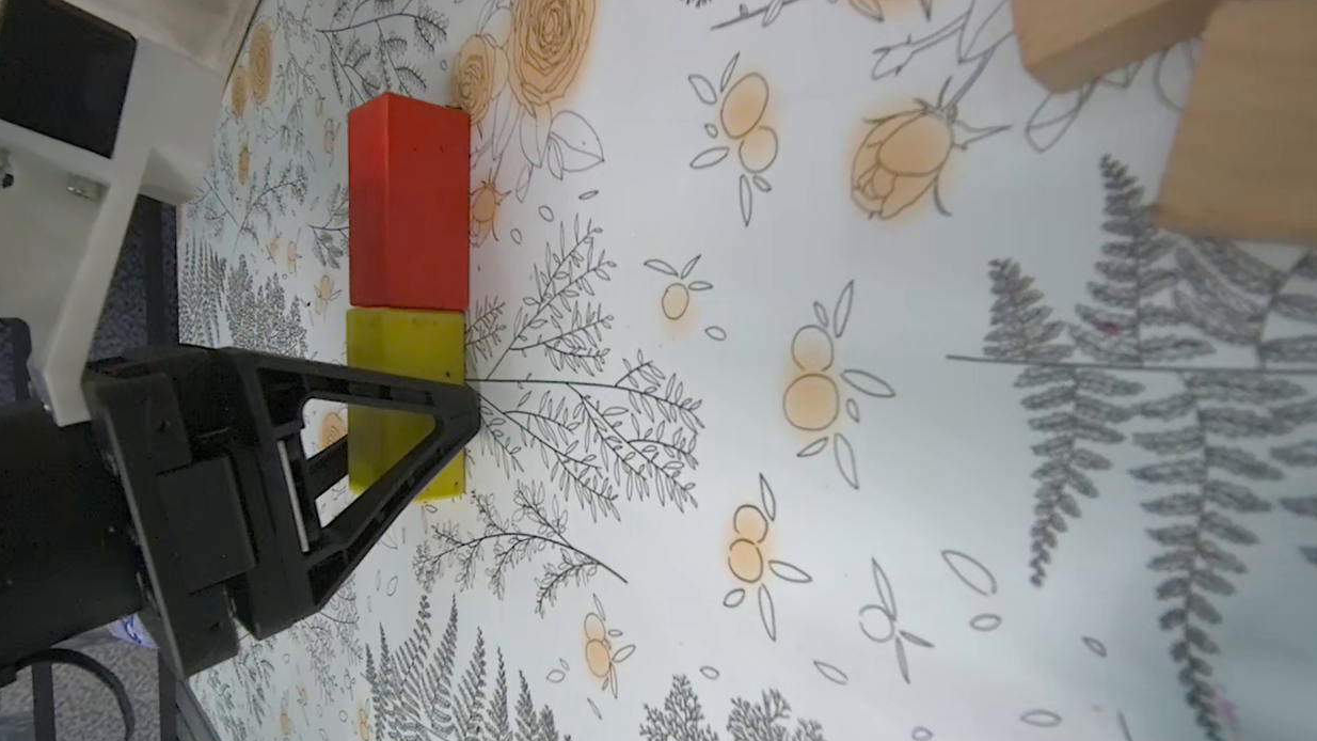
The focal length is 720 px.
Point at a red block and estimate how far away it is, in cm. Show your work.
Pixel: (407, 139)
Edge pixels: (350, 203), (467, 203)
Size in the image = 467 − 350 = 117 px
Physical size ≈ 3.7 cm
Distance from the camera = focal length × physical size / size in the image = 720 × 3.7 / 117 = 22.8 cm
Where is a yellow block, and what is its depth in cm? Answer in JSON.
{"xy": [414, 344], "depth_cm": 23.0}
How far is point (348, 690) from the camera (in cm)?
33.8
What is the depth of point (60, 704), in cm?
58.2
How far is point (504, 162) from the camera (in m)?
0.221
